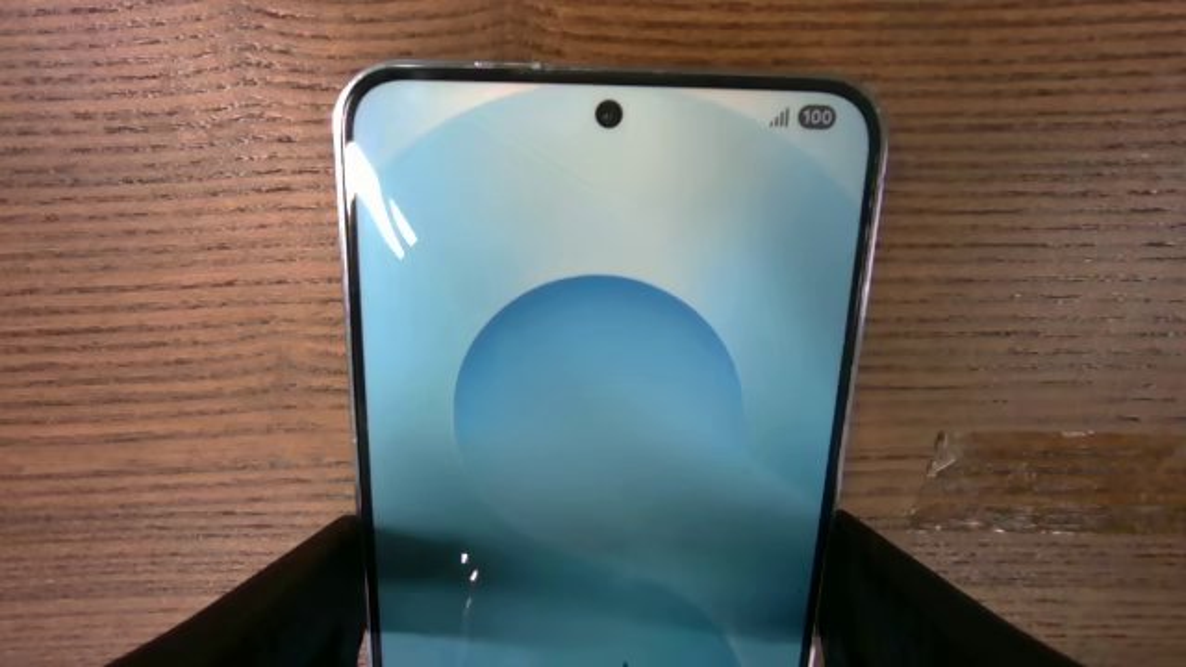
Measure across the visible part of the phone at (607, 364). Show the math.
True span: about 6.6 cm
Edge pixels: (351, 364), (853, 364)
Span in pixels = 853 - 351 = 502 px
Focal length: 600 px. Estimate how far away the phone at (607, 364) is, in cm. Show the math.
Depth = focal length * true span / span in pixels = 600 * 6.6 / 502 = 7.9 cm
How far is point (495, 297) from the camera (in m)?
0.076
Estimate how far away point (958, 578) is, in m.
0.099
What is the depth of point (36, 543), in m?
0.098
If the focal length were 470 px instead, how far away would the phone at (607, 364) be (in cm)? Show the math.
Depth = focal length * true span / span in pixels = 470 * 6.6 / 502 = 6.2 cm
